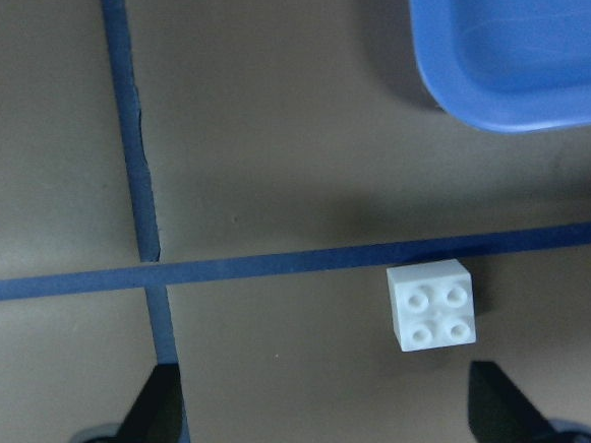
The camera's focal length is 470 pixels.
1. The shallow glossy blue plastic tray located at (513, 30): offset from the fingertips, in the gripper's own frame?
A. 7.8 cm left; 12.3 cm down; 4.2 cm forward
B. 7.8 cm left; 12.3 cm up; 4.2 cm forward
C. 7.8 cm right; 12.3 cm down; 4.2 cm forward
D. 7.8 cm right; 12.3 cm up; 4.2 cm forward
D
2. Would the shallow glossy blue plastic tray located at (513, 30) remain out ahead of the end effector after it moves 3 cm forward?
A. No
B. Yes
B
